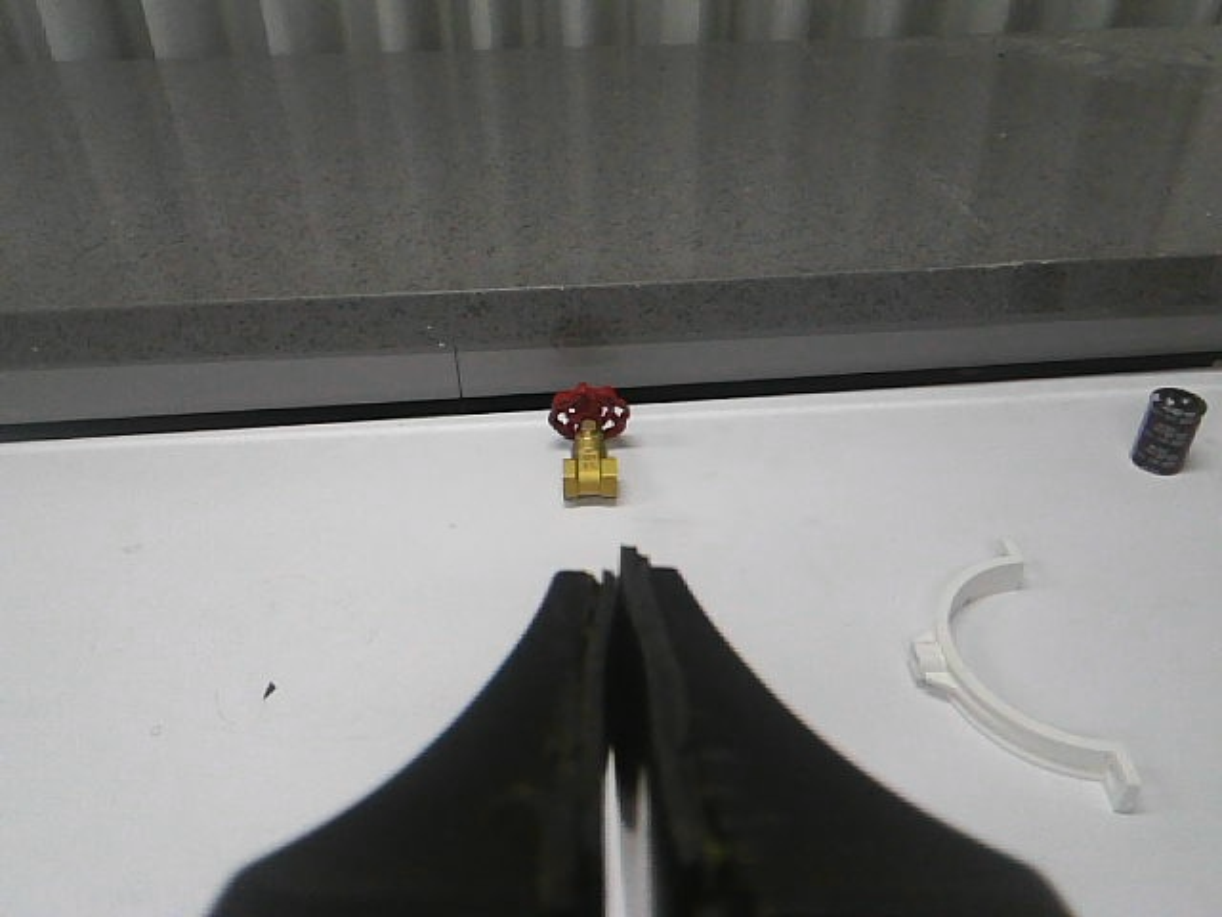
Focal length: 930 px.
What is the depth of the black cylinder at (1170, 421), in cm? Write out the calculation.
True span ≈ 5.2 cm
Endpoints: (1154, 473), (1181, 391)
Apparent span = sqrt((1181 - 1154)^2 + (473 - 391)^2) = 86 px
Distance = focal length * true span / apparent span = 930 * 5.2 / 86 = 56.2 cm
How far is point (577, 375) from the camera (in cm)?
63.7
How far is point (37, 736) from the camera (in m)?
0.436
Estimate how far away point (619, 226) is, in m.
0.665
